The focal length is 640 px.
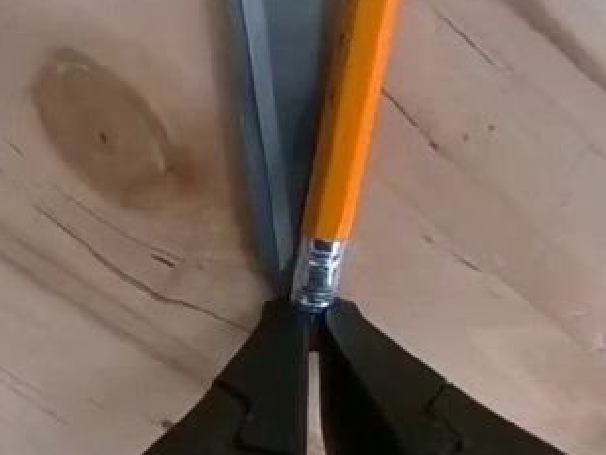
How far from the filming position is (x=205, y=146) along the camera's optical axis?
9.4cm

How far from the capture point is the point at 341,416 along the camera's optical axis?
8.4 cm

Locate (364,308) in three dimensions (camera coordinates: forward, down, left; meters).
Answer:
(0.104, 0.013, -0.010)

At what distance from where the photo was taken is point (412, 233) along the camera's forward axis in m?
0.100

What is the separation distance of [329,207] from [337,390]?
2.6cm

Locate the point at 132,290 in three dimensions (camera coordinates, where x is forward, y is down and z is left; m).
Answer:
(0.101, 0.010, 0.027)

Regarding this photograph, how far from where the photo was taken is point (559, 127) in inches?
3.75

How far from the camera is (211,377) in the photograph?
4.23 inches

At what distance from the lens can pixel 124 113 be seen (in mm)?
91

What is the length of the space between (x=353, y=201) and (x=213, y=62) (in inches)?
1.11

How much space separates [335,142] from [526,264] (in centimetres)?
3.7

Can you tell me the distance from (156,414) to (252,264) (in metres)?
0.033

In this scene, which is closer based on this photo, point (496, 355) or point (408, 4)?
point (408, 4)

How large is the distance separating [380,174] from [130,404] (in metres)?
0.058

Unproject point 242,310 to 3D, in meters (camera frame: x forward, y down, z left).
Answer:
(0.103, 0.013, 0.010)

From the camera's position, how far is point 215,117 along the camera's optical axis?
92mm

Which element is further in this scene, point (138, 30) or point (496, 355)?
point (496, 355)

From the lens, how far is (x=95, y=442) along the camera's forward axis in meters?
0.111

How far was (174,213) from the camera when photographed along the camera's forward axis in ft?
0.318

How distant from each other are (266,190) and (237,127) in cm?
1.0
